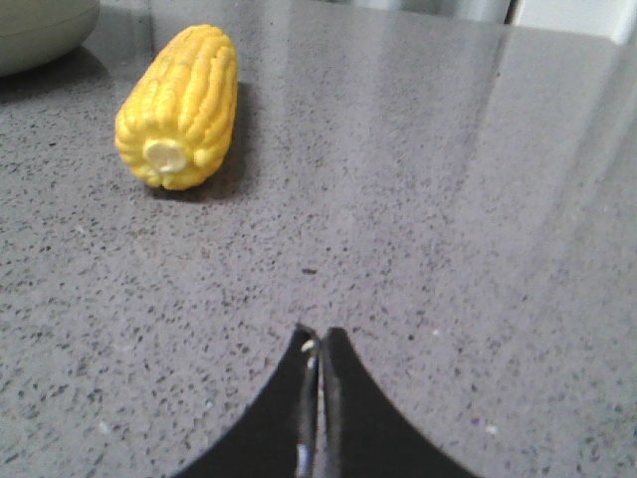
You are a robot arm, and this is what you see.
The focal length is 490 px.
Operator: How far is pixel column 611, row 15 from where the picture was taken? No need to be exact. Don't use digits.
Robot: Fifty-seven centimetres
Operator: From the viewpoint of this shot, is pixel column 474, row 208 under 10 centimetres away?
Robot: No
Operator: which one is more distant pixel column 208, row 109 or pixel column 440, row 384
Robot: Pixel column 208, row 109
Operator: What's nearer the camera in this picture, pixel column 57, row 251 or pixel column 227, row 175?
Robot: Pixel column 57, row 251
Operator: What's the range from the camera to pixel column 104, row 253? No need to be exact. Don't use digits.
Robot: Twenty centimetres
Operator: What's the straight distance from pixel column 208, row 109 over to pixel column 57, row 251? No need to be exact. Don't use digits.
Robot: Nine centimetres
